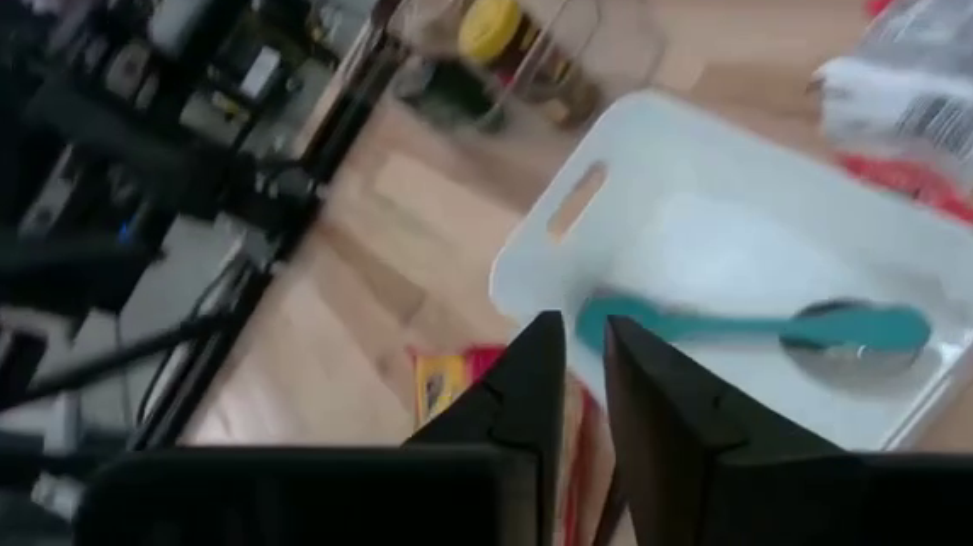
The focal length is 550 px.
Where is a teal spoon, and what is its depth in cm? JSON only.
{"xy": [880, 327], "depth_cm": 22.8}
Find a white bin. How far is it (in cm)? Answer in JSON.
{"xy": [728, 228], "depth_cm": 31.6}
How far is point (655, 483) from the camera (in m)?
0.07
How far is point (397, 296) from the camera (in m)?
0.50
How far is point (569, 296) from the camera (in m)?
0.33
